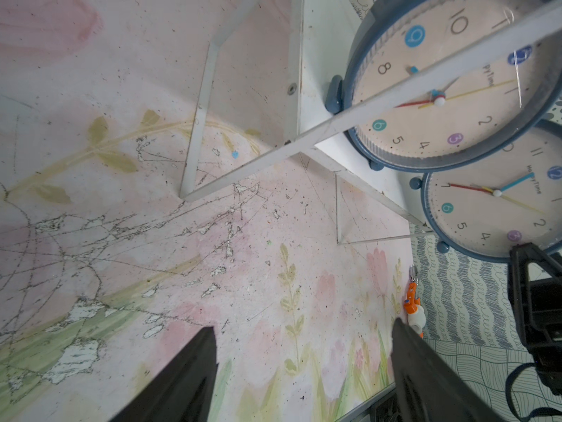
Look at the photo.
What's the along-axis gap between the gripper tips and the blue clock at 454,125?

0.112 m or so.

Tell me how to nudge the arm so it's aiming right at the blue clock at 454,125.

0.106 m right and 0.060 m up, then it's aligned.

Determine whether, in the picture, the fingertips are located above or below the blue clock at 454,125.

The fingertips appear below the blue clock at 454,125 in the picture.

